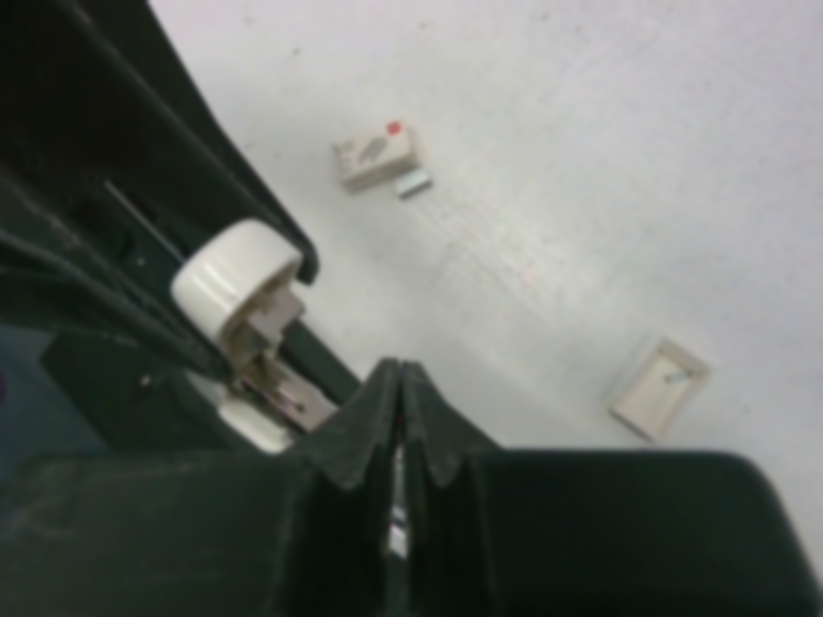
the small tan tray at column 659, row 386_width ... 32 mm
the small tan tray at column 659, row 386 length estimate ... 55 mm
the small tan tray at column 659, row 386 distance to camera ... 293 mm
